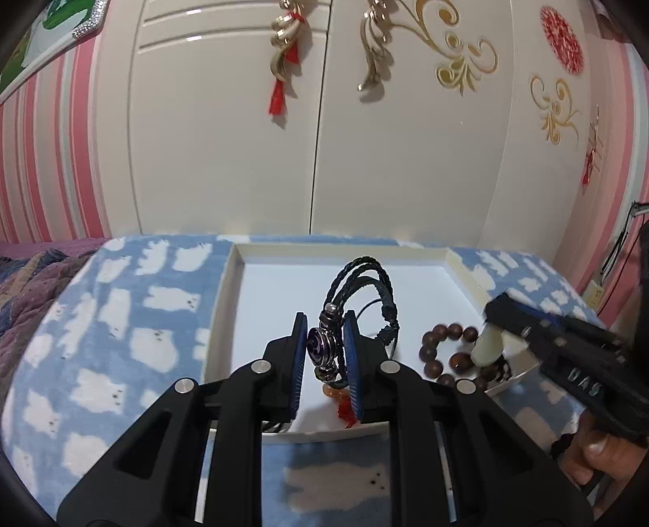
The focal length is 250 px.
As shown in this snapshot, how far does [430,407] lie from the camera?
2.16 inches

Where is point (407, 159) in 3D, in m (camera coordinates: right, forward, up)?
(0.139, 0.380, 0.165)

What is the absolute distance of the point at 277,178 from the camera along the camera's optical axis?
0.371m

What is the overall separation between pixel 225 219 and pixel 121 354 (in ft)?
0.892

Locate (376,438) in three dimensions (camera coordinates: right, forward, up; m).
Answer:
(0.042, 0.159, -0.144)

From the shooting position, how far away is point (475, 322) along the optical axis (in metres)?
0.282

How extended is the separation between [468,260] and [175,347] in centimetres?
48.5

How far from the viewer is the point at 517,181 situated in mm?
436

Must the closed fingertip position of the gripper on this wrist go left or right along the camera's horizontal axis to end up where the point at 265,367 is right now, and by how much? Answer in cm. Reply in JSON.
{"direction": "left", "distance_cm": 1.9}

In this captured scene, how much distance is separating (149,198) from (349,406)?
1.392ft

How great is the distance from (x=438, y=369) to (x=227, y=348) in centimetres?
20.2

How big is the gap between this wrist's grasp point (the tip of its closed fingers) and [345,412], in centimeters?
9.8

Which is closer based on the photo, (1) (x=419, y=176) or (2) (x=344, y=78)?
(2) (x=344, y=78)

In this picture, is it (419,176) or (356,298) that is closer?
(356,298)

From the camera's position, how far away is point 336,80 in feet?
0.975

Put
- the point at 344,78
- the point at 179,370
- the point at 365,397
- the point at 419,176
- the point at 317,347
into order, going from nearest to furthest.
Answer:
the point at 365,397
the point at 317,347
the point at 179,370
the point at 344,78
the point at 419,176

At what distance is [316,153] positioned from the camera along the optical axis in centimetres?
36.0

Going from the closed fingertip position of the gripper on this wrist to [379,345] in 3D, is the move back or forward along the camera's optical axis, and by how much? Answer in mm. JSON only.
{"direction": "back", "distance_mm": 39}

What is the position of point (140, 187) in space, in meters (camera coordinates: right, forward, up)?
(-0.313, 0.331, 0.122)

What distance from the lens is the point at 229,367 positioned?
20.1 cm

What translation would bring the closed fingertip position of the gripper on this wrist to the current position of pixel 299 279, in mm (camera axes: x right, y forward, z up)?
(-32, 190, 8)

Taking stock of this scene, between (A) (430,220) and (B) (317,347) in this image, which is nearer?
(B) (317,347)

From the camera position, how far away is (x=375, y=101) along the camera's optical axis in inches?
12.61

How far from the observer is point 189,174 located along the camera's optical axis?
0.340 metres

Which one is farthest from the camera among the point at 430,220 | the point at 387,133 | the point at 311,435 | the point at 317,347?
the point at 430,220

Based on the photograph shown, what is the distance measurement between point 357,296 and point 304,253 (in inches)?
3.66

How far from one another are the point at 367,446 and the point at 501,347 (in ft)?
0.420
